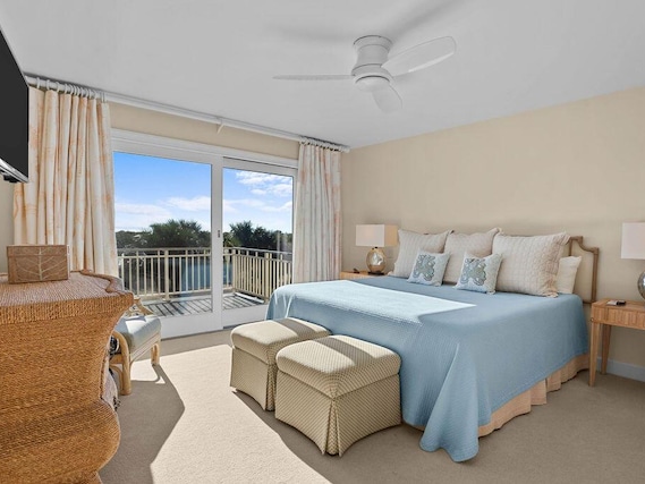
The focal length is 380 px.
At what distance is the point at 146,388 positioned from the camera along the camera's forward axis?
2.81m

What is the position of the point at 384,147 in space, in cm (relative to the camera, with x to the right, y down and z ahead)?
(82, -123, 500)

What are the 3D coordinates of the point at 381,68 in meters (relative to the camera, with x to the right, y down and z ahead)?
(0.38, -1.11, 2.45)

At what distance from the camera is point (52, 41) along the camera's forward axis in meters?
2.51

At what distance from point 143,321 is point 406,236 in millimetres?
2771

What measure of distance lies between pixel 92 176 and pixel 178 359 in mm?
1775

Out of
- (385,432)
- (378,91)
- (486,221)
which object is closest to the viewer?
(385,432)

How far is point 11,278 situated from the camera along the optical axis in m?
1.78

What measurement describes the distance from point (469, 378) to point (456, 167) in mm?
2848

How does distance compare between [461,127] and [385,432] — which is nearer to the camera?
[385,432]

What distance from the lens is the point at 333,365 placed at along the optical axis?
2.01m

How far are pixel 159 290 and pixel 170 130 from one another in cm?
167

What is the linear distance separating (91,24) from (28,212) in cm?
165

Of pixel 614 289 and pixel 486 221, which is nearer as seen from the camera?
pixel 614 289

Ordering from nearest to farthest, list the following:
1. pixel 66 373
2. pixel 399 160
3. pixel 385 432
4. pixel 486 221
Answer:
pixel 66 373 → pixel 385 432 → pixel 486 221 → pixel 399 160

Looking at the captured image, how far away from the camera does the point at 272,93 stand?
337cm

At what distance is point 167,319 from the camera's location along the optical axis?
160 inches

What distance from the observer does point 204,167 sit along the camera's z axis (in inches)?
170

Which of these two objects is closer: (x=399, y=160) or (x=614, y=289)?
(x=614, y=289)

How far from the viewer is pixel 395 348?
88.9 inches

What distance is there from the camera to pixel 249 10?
2.10 m

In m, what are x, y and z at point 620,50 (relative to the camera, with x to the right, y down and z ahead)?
(1.90, -1.22, 2.38)

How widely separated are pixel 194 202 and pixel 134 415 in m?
2.40
